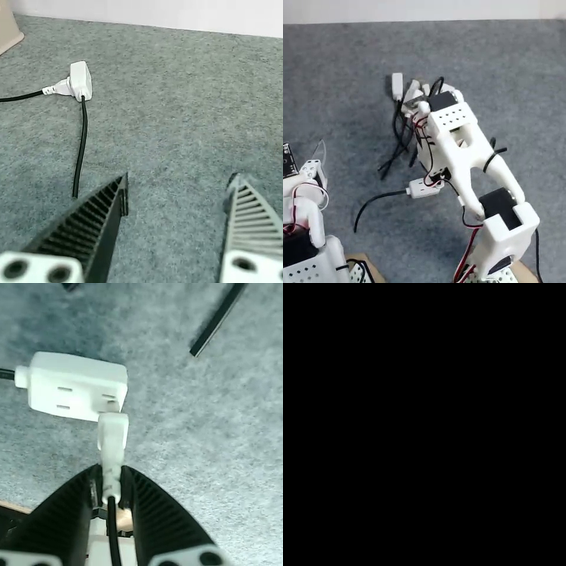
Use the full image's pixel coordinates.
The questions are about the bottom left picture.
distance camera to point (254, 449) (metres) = 0.184
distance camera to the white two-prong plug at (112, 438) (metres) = 0.121
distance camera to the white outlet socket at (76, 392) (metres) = 0.131
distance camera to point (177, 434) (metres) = 0.176
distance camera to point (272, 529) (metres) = 0.254
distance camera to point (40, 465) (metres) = 0.199
